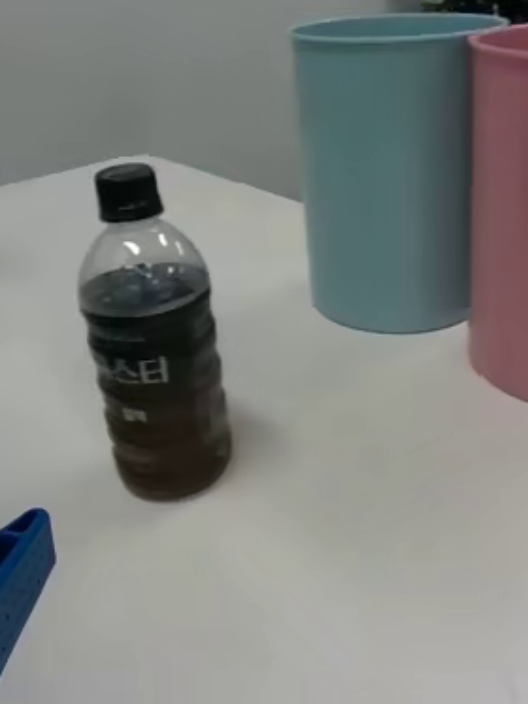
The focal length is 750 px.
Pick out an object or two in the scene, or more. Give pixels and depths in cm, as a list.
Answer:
- bottle (155, 335): 37.3 cm

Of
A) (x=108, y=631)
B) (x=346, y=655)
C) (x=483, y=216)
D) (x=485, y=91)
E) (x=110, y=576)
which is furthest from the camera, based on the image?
(x=483, y=216)

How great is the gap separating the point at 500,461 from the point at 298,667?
177 mm

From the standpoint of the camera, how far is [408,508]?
405mm

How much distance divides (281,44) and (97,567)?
170.2 cm

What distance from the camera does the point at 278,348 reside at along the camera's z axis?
57.3cm

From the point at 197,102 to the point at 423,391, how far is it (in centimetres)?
142.6

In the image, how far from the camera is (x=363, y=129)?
1.653 ft

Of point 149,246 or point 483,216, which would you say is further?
point 483,216

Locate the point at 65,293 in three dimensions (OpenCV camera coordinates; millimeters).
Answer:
(-182, -54, 696)

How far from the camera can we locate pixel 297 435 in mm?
472

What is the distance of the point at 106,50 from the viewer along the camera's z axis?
62.20 inches

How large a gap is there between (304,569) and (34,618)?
0.427 ft

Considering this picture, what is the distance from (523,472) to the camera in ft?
1.378

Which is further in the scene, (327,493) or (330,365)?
(330,365)

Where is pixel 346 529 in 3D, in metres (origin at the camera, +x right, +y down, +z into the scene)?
(0.044, 0.094, 0.397)

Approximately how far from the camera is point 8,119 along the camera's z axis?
1516 mm

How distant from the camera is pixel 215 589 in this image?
0.369 meters
